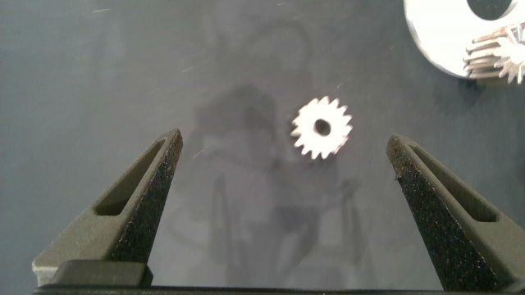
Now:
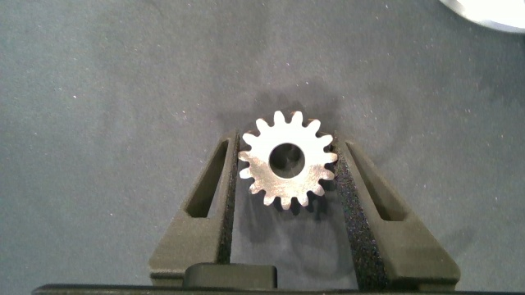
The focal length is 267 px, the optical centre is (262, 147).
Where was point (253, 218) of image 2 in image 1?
[289, 166]
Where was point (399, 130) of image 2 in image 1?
[385, 123]
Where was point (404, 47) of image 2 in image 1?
[395, 73]
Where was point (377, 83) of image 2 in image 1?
[377, 92]
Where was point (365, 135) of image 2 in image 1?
[365, 123]
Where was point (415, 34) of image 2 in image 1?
[403, 65]
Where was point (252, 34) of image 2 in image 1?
[308, 48]
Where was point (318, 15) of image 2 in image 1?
[350, 44]
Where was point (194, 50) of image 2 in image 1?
[270, 52]
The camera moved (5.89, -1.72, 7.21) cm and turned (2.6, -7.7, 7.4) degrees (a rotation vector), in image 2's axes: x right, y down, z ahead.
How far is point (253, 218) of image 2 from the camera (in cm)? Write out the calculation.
Match in image 1: (289, 166)
Lens distortion: small
Without the rotation = (289, 166) rotated by (-2.6, 7.7, -7.4) degrees = (329, 173)
Shift in x = 329 - 253 = 76 px
Pixels from centre = 329 - 262 = 67 px
Depth = (focal length × move right - pixels from centre × move ahead) / shift = (267 × 5.89 - 67 × 7.21) / 76 = (1572.63 - 483.07) / 76 = 1089.56 / 76 = 14.3 cm
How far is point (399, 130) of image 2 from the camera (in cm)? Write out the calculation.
Match in image 1: (385, 123)
Lens distortion: small
Without the rotation = (385, 123) rotated by (-2.6, 7.7, -7.4) degrees = (427, 115)
Shift in x = 427 - 399 = 28 px
Pixels from centre = 427 - 262 = 165 px
Depth = (focal length × move right - pixels from centre × move ahead) / shift = (267 × 5.89 - 165 × 7.21) / 28 = (1572.63 - 1189.65) / 28 = 382.98 / 28 = 13.7 cm
